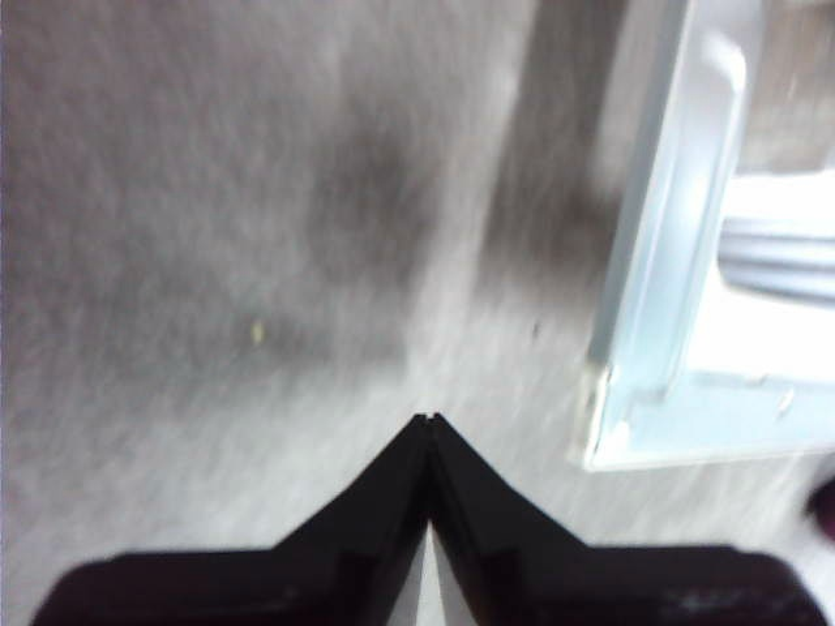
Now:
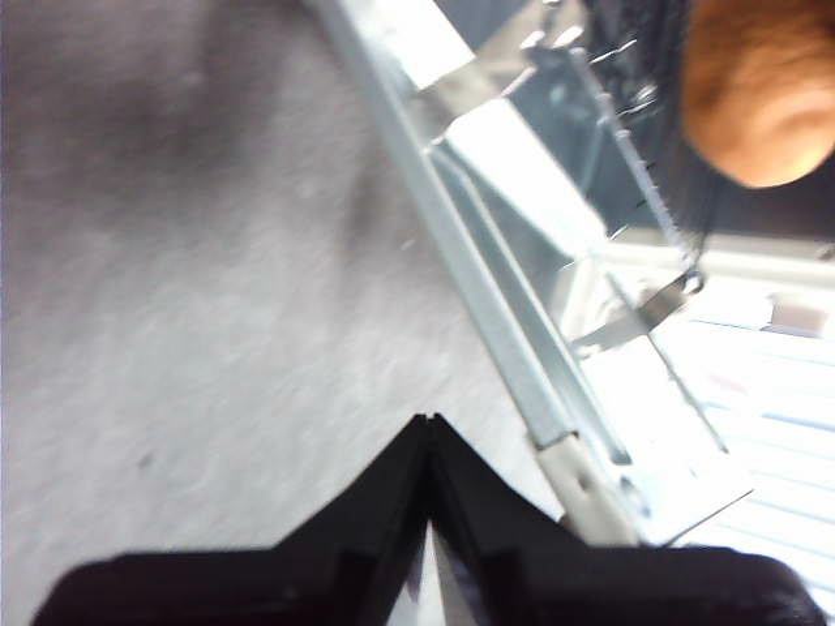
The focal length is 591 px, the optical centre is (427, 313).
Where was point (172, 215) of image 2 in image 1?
[568, 67]
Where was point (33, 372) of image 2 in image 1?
[453, 235]
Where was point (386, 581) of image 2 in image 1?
on the gripper
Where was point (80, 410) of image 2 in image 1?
[486, 277]
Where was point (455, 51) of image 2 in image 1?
out of view
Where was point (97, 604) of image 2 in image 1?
on the gripper
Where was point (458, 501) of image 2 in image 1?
on the gripper
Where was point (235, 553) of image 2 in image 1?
on the gripper
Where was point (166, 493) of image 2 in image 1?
[546, 369]
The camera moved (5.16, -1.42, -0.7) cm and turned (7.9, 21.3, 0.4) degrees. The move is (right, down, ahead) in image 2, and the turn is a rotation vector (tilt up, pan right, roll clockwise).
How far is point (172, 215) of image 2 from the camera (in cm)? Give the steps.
In image 1: (568, 67)
Lens distortion: small
With the camera's turn undone = (568, 67) rotated by (-7.9, -21.3, -0.4) degrees = (342, 162)
Parallax in x = 342 − 172 = 170 px
Pixels from centre = 342 − 427 = -85 px
Depth = (focal length × move right − pixels from centre × move ahead) ÷ parallax = (591 × 5.16 − (-85) × (-0.7)) ÷ 170 = (3049.56 − 59.5) ÷ 170 = 2990.06 ÷ 170 = 17.6 cm
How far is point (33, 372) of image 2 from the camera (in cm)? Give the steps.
In image 1: (453, 235)
Lens distortion: small
With the camera's turn undone = (453, 235) rotated by (-7.9, -21.3, -0.4) degrees = (226, 316)
Parallax in x = 226 − 33 = 193 px
Pixels from centre = 226 − 427 = -201 px
Depth = (focal length × move right − pixels from centre × move ahead) ÷ parallax = (591 × 5.16 − (-201) × (-0.7)) ÷ 193 = (3049.56 − 140.7) ÷ 193 = 2908.86 ÷ 193 = 15.1 cm
